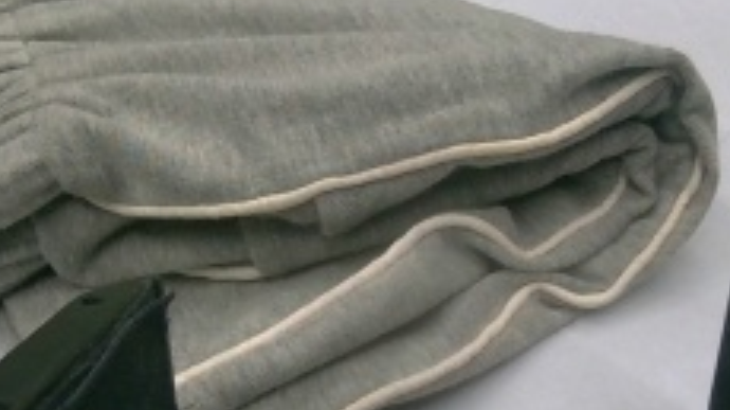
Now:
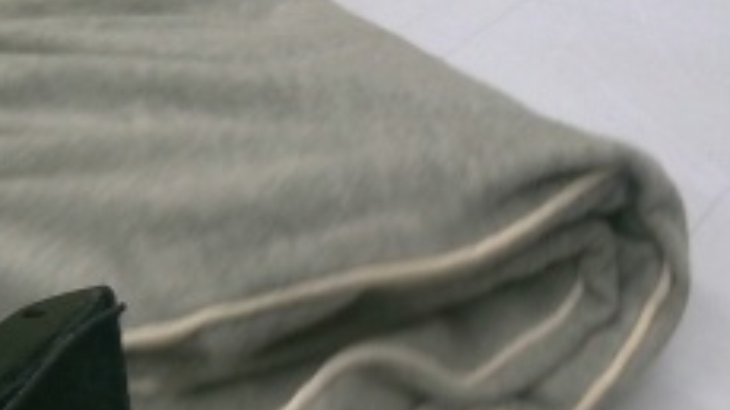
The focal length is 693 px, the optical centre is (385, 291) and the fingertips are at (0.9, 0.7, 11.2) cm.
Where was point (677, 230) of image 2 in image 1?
[710, 132]
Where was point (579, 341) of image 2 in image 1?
[623, 226]
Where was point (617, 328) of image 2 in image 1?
[653, 217]
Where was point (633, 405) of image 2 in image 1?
[663, 282]
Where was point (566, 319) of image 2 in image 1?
[612, 207]
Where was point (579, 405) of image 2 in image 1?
[620, 277]
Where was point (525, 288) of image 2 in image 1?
[572, 187]
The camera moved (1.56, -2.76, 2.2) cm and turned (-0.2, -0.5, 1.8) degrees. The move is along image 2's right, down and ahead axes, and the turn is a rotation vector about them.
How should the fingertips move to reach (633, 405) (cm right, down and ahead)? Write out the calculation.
Same point in image 1: (663, 282)
Lens distortion: small
Without the rotation = (663, 282) rotated by (0.2, 0.5, -1.8) degrees = (670, 271)
Shift in y = 271 - 405 = -134 px
Pixels from centre = 271 - 291 = -20 px
Depth = (focal length * move down - pixels from centre * move ahead) / shift = (693 * (-2.76) - (-20) * 2.2) / (-134) = (-1912.68 - (-44)) / (-134) = -1868.68 / (-134) = 13.9 cm
Right of the camera = (x - centre x) * depth / focal length = (633 - 385) * 13.9 / 693 = 5.0 cm
Down from the camera = (y - centre y) * depth / focal length = (405 - 291) * 13.9 / 693 = 2.3 cm
From the fingertips = (right, down, depth) - fingertips = (5.0, 2.3, 13.9) - (0.9, 0.7, 11.2) = (4.1, 1.6, 2.7) cm
Between the fingers? no
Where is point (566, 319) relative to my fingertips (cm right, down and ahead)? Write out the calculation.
Same point in image 1: (612, 207)
Lens distortion: small
Without the rotation = (612, 207) rotated by (0.2, 0.5, -1.8) degrees = (616, 197)
Shift in y = 197 - 319 = -122 px
Pixels from centre = 197 - 291 = -94 px
Depth = (focal length * move down - pixels from centre * move ahead) / shift = (693 * (-2.76) - (-94) * 2.2) / (-122) = (-1912.68 - (-206.8)) / (-122) = -1705.88 / (-122) = 14.0 cm
Right of the camera = (x - centre x) * depth / focal length = (566 - 385) * 14.0 / 693 = 3.7 cm
Down from the camera = (y - centre y) * depth / focal length = (319 - 291) * 14.0 / 693 = 0.6 cm
From the fingertips = (right, down, depth) - fingertips = (3.7, 0.6, 14.0) - (0.9, 0.7, 11.2) = (2.8, -0.1, 2.8) cm
Between the fingers? no
